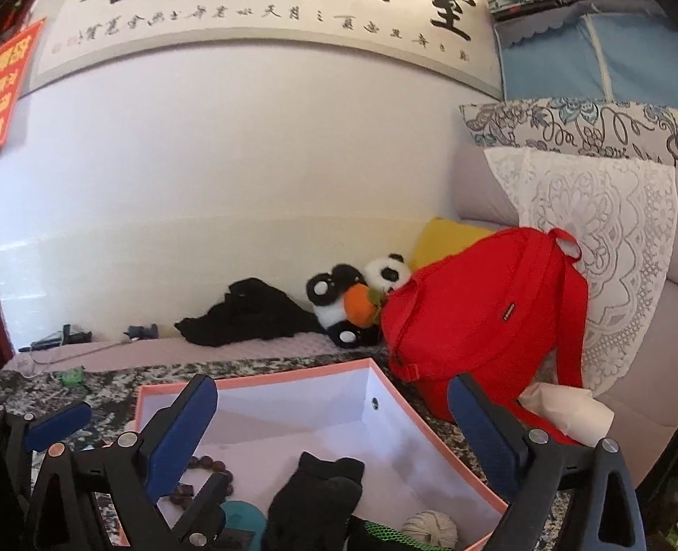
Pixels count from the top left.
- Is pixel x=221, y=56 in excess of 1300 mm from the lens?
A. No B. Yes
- A. No
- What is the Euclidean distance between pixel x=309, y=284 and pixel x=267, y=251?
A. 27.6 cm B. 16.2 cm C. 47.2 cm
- B. 16.2 cm
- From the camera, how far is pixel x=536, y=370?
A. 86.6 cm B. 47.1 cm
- B. 47.1 cm
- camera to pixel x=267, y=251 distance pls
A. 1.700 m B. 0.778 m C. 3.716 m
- B. 0.778 m
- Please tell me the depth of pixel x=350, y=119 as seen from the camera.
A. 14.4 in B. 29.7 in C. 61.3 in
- B. 29.7 in
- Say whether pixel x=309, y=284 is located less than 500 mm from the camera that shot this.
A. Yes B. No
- B. No
